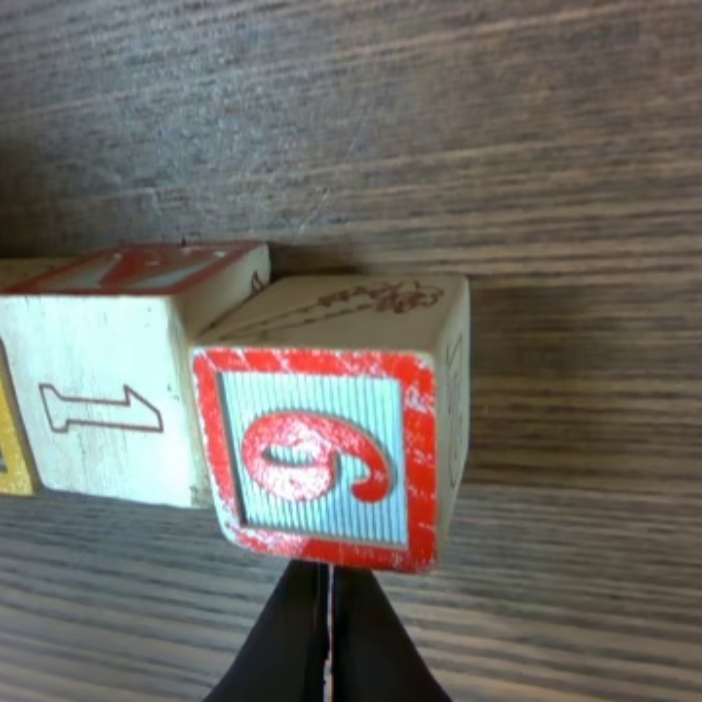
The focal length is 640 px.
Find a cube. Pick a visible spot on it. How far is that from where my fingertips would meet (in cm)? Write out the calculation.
Where the fingertips would meet: at (328, 581), depth ≈ 9.5 cm
Cube: at (332, 363), depth ≈ 6.9 cm
Forward = object depth - fingertip depth = 6.9 - 9.5 = -2.6 cm
Right of the fingertips ≈ 0.1 cm
Down from the fingertips ≈ -3.3 cm
Total distance = sqrt(forward^2 + right^2 + down^2) = sqrt((-2.6)^2 + 0.1^2 + (-3.3)^2) = 4.2 cm
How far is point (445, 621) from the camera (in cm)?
11.7
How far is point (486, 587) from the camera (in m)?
0.111
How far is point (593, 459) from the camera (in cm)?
9.6
